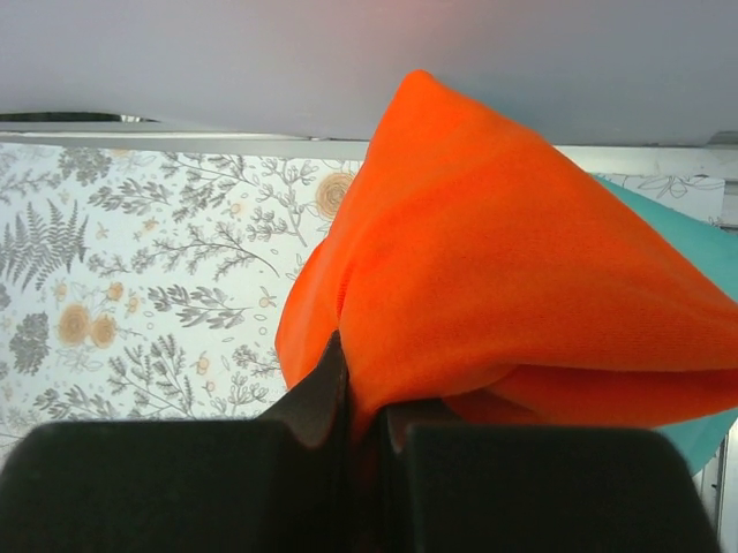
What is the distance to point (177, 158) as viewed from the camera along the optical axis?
42.4 centimetres

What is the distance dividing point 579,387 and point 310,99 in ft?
0.971

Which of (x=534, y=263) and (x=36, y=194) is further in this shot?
(x=36, y=194)

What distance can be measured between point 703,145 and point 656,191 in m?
0.058

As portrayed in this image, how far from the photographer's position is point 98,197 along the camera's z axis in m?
0.451

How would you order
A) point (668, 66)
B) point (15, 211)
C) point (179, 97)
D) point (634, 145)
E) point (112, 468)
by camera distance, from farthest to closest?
1. point (15, 211)
2. point (179, 97)
3. point (634, 145)
4. point (668, 66)
5. point (112, 468)

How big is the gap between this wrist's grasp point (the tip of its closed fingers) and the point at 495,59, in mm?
194

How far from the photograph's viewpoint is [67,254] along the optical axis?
451mm

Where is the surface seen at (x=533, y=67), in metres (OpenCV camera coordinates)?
(0.093, -0.122, 0.256)

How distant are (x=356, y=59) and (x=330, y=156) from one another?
9.8cm

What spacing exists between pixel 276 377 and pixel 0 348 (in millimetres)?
328

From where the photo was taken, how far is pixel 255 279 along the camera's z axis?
0.368 meters

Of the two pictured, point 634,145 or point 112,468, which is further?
point 634,145

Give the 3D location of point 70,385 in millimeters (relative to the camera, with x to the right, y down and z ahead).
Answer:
(-277, 96, 416)

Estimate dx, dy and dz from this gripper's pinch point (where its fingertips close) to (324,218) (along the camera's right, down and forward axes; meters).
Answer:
(-0.034, -0.069, 0.206)

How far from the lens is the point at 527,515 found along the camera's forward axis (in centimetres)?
3.0

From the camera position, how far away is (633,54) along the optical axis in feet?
0.756

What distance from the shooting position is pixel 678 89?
0.819 feet

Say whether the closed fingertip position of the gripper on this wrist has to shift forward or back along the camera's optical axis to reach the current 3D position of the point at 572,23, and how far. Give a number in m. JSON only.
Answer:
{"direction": "forward", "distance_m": 0.069}

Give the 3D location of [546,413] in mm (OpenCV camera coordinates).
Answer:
(44, 33, 113)

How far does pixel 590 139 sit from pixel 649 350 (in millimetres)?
261

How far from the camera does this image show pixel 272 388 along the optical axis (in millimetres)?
344

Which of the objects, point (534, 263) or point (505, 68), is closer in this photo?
point (534, 263)

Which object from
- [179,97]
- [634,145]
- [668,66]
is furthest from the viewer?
[179,97]

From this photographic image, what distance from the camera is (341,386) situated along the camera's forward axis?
3.76 inches

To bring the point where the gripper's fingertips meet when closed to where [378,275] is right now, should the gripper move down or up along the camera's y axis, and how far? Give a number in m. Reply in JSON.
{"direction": "up", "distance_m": 0.021}

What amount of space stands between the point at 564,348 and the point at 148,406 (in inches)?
14.83
